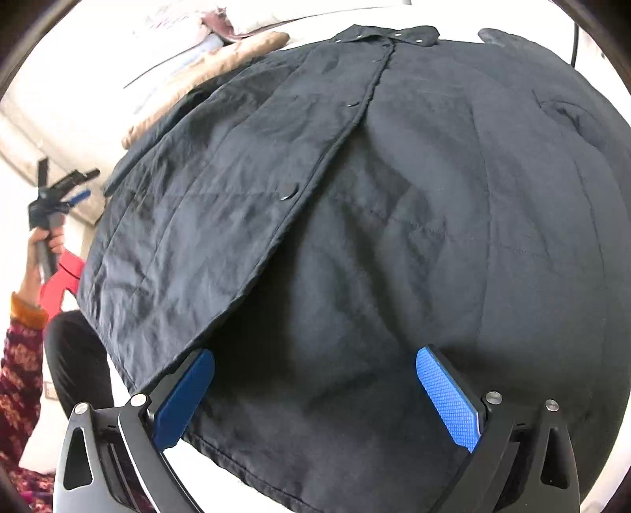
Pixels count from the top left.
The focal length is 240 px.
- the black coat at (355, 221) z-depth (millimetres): 139
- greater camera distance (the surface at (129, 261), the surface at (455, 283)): surface at (129, 261)
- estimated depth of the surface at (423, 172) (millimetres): 142
